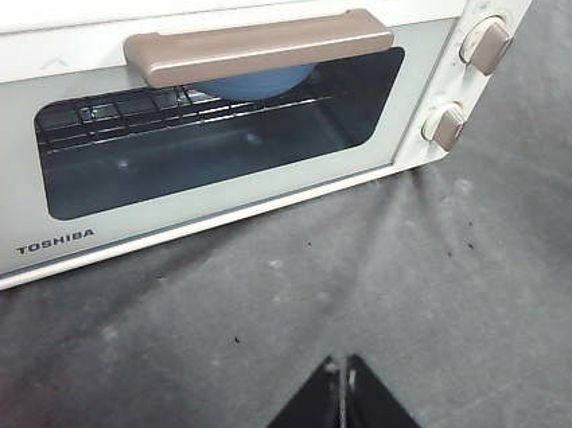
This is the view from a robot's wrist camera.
What width must the gripper clear to close on the bar handle located at (167, 59)? No need to be exact. Answer in a sentence. The estimated width of the bar handle located at (167, 59) is 0.02m.
Report the depth value at the bar handle located at (167, 59). No need to be exact. Answer in a sentence. The distance between the camera and the bar handle located at (167, 59) comes out to 0.27m.
Length of the bar handle located at (167, 59) (longest side)? No need to be exact. Answer in a sentence. In the real world, the longest dimension of the bar handle located at (167, 59) is about 0.14m.
